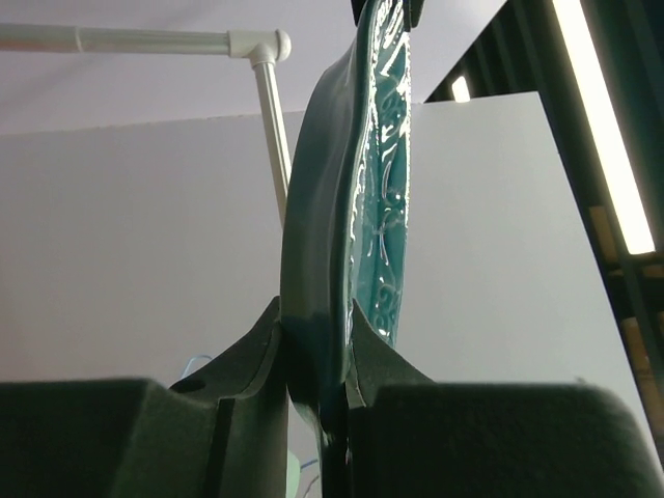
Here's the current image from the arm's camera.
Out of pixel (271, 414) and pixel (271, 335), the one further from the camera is pixel (271, 335).
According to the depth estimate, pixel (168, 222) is 648 mm from the camera.
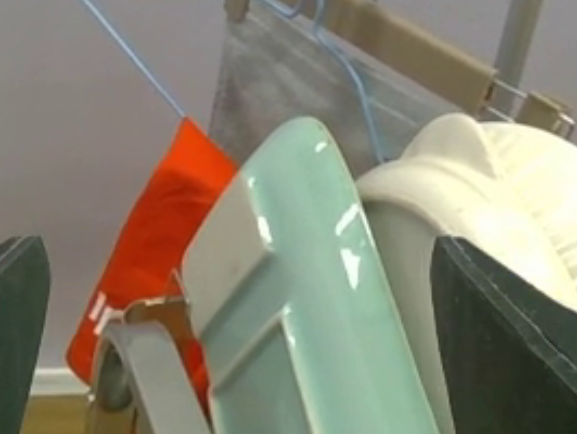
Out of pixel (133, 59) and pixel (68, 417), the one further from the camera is pixel (68, 417).
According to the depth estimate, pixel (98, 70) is 714 mm from the camera.
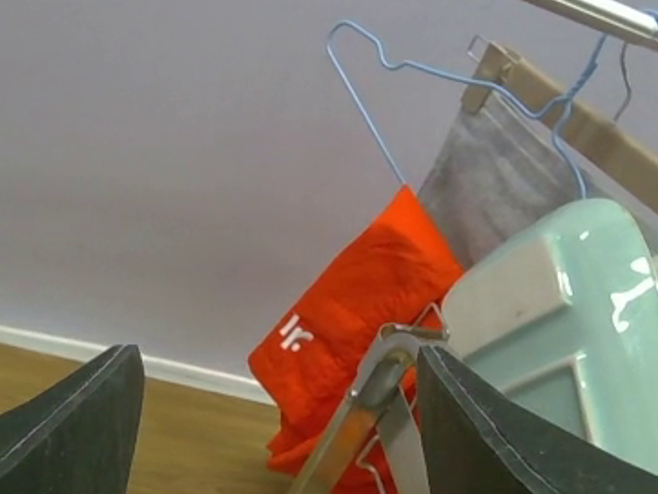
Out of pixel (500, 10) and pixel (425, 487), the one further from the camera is pixel (500, 10).
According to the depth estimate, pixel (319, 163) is 738 mm from the camera.
